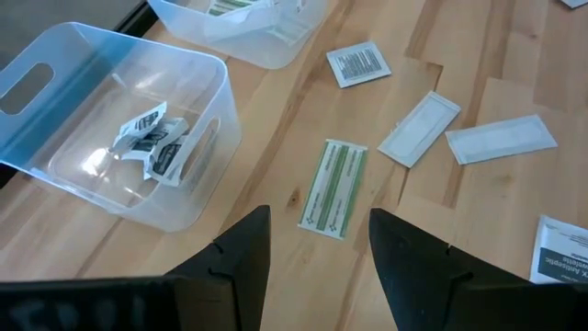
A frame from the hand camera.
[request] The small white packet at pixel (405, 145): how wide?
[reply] Approx. 3.5 cm.
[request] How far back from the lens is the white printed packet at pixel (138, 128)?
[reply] Approx. 28.2 cm.
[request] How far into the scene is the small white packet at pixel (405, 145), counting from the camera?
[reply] Approx. 27.4 cm.
